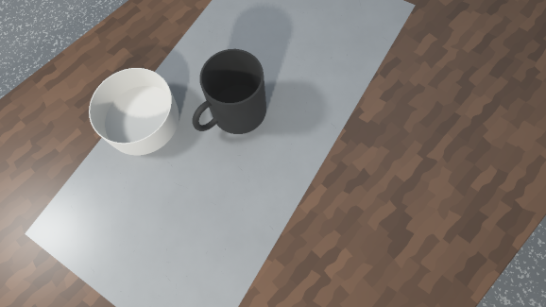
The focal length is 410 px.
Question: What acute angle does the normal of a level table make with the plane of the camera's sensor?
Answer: 71 degrees.

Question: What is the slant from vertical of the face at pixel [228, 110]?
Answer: 0 degrees.

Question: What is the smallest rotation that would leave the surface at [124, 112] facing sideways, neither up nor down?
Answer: 90 degrees.

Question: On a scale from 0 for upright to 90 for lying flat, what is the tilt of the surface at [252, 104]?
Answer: 0 degrees.

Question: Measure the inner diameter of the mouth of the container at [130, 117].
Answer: 0.127 m.

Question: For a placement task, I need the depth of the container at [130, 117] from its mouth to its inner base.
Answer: 0.055 m.

